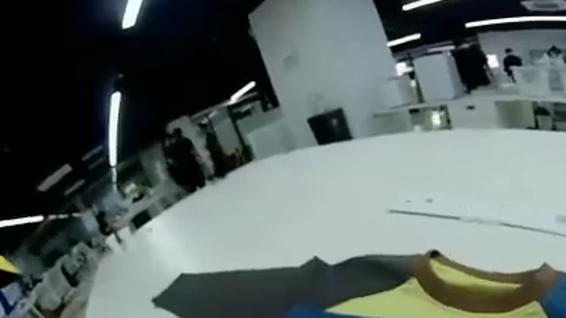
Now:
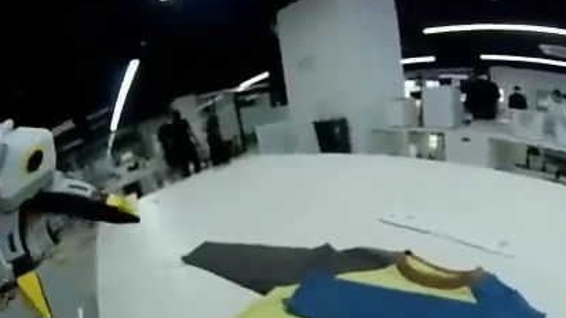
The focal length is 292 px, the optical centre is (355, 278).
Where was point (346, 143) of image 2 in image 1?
[345, 134]
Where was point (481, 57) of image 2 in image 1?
[466, 25]
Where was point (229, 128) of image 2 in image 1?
[229, 142]
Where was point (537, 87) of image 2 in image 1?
[529, 46]
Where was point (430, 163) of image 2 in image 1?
[437, 134]
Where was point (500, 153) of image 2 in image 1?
[509, 116]
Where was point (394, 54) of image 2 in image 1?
[379, 37]
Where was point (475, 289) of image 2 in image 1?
[548, 305]
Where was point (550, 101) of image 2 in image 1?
[546, 58]
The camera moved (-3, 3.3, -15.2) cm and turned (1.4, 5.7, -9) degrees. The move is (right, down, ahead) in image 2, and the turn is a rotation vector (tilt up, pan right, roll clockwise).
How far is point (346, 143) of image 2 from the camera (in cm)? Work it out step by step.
In image 1: (345, 134)
Lens distortion: too large to triangulate
Depth by eye ≈ 274.8 cm
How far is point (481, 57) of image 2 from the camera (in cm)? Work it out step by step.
In image 1: (466, 25)
Lens distortion: too large to triangulate
Depth by eye ≈ 419.3 cm
